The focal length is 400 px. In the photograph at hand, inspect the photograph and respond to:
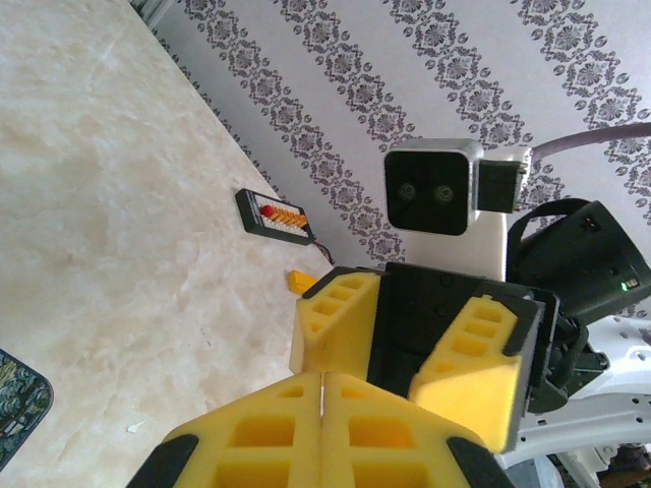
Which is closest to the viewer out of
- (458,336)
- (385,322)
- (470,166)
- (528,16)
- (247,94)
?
(458,336)

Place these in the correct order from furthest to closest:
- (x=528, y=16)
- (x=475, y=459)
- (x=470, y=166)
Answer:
1. (x=528, y=16)
2. (x=470, y=166)
3. (x=475, y=459)

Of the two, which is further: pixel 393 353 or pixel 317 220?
pixel 317 220

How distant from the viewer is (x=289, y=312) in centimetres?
55.0

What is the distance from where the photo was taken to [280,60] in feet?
2.229

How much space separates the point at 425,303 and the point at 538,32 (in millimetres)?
554

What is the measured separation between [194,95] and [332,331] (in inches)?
23.77

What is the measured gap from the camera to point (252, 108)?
2.376 ft

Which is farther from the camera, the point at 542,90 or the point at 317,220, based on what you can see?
the point at 317,220

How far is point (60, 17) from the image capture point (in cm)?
49.6

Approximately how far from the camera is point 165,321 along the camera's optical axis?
39.1 centimetres

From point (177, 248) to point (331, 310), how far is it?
0.327 m

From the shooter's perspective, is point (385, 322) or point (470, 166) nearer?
point (470, 166)

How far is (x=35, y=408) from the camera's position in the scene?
8.38 inches

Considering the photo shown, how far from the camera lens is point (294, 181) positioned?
0.753 m

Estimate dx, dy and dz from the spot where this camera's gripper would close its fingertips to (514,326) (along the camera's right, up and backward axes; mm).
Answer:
(71, 5, -51)

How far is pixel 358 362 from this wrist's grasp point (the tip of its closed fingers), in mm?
96

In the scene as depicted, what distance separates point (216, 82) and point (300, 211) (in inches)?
11.44

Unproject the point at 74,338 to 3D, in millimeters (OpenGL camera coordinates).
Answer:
(-196, -73, -319)

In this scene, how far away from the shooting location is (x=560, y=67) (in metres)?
0.566

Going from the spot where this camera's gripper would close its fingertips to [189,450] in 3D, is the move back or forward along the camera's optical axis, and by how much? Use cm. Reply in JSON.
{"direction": "back", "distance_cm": 3.4}

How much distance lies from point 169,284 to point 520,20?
587 millimetres

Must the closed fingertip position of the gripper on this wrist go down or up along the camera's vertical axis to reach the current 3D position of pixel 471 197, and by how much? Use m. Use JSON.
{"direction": "up", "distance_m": 0.057}

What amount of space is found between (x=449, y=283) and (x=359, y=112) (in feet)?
1.771

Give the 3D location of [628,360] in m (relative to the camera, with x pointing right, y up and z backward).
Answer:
(0.237, -0.087, -0.303)

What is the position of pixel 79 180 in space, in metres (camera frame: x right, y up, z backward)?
(-0.239, 0.067, -0.397)

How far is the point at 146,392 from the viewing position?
341 mm
